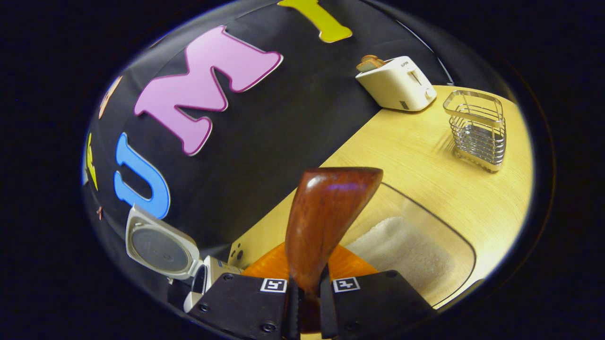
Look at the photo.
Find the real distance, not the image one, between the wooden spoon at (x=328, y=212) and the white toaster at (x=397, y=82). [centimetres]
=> Best guess: 37.9 centimetres.
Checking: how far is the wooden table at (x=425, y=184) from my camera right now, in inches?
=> Around 7.7 inches.
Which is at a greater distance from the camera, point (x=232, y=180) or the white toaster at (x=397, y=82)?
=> I'd go with point (x=232, y=180).
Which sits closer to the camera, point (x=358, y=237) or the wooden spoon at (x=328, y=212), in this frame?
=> The wooden spoon at (x=328, y=212), it seems.
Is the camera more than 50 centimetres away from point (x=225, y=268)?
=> no
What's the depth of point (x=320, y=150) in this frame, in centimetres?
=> Depth: 46.8 centimetres.
